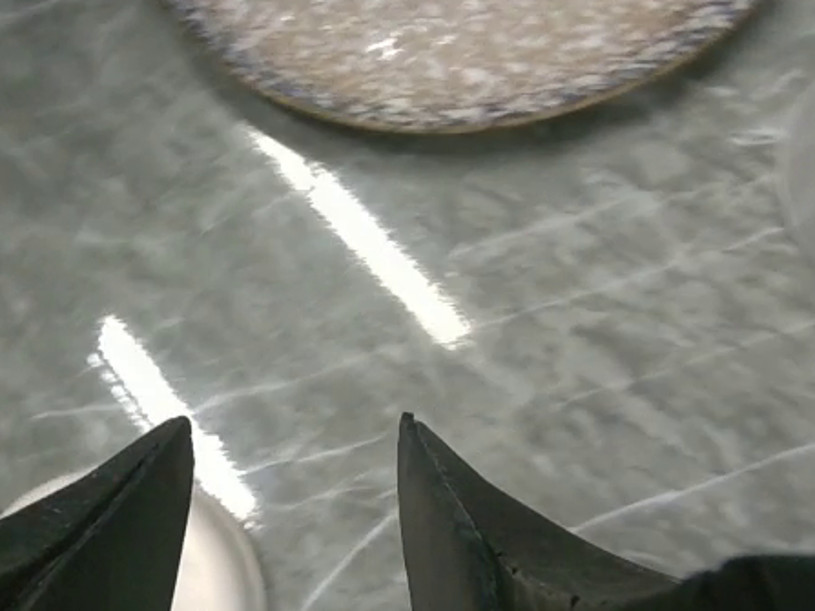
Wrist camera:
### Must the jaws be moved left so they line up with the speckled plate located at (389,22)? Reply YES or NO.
NO

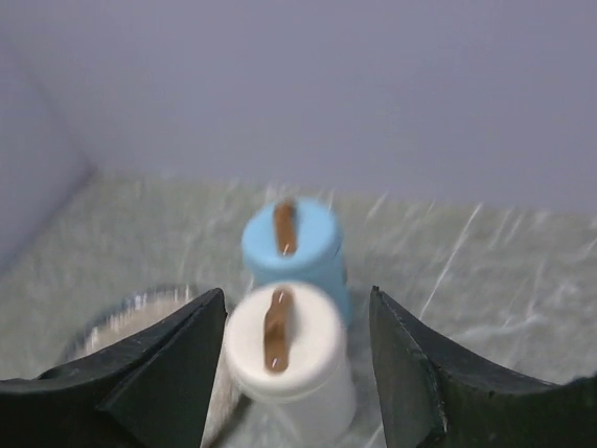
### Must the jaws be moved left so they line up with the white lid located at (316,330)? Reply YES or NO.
NO

